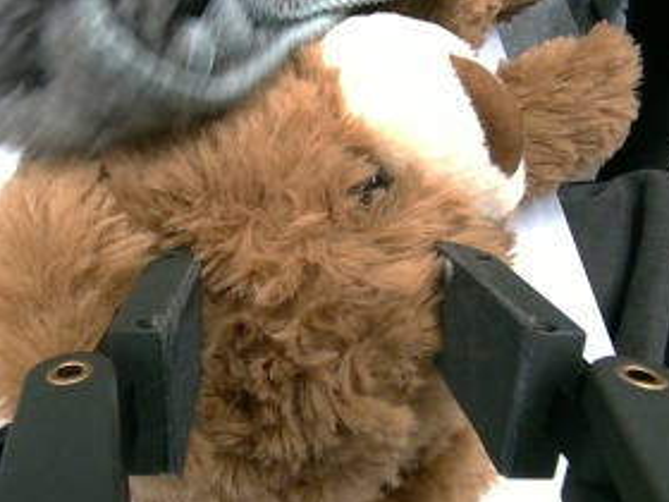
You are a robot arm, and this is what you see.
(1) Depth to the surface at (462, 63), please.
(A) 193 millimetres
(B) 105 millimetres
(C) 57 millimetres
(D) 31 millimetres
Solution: (B)
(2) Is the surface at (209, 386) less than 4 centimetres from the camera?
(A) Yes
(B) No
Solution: (B)
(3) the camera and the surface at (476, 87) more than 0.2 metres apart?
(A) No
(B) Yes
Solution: (A)
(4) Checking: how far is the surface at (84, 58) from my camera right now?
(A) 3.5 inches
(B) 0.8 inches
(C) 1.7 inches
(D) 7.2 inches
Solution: (A)
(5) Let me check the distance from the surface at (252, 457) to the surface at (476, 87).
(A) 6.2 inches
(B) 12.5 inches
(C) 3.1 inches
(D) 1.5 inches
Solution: (C)
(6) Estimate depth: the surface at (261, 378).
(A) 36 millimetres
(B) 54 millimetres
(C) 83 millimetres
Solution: (C)
